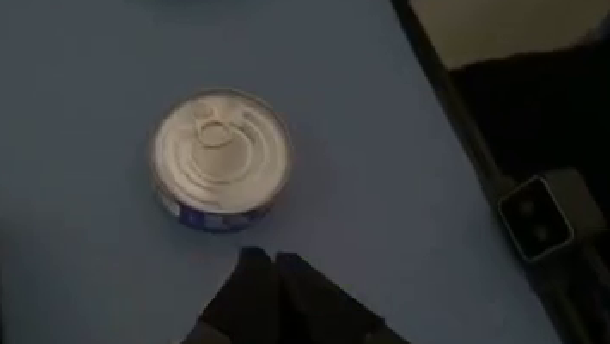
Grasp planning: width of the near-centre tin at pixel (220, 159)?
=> 8.2 centimetres
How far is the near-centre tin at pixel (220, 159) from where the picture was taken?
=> 33.2 centimetres
